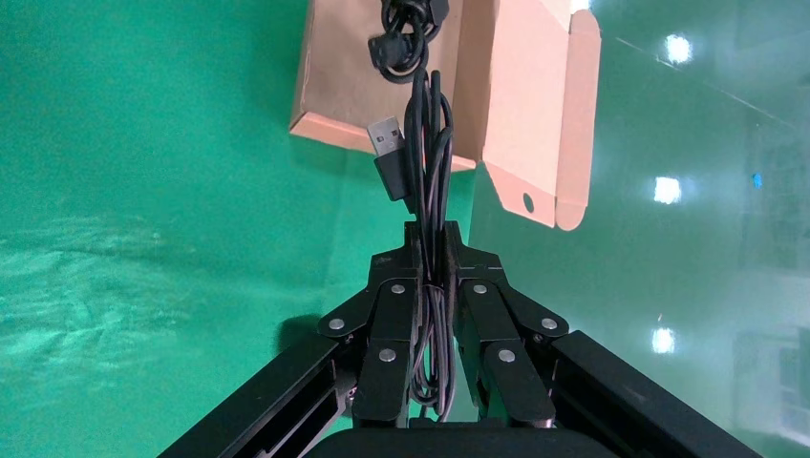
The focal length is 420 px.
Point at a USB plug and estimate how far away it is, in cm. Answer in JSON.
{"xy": [387, 154], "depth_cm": 14.8}
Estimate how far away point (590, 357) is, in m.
0.090
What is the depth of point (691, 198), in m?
0.685
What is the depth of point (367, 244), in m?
0.411
